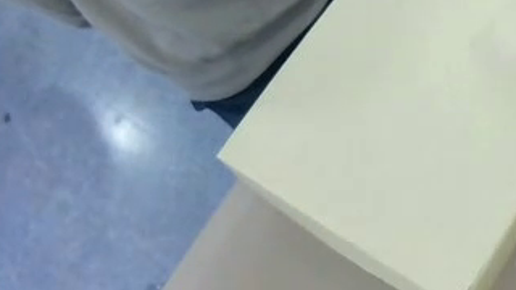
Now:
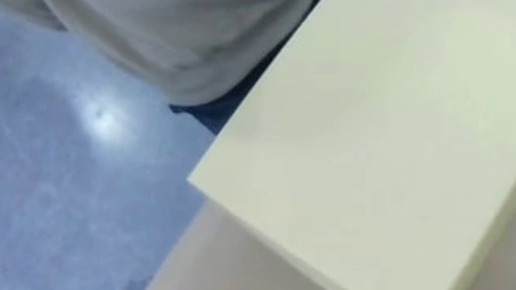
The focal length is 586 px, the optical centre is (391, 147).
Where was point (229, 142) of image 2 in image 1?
[257, 117]
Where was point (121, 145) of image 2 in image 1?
[140, 152]
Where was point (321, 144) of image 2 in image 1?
[351, 119]
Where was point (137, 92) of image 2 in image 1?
[156, 99]
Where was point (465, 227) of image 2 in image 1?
[498, 199]
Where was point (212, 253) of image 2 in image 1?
[236, 240]
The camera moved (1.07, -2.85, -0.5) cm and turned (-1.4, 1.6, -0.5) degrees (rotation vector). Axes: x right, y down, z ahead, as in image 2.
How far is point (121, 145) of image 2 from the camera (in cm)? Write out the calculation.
Same point in image 1: (140, 152)
Lens distortion: too large to triangulate
Depth ≈ 175.3 cm
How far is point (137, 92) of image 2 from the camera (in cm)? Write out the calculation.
Same point in image 1: (156, 99)
Lens distortion: too large to triangulate
Depth ≈ 181.1 cm
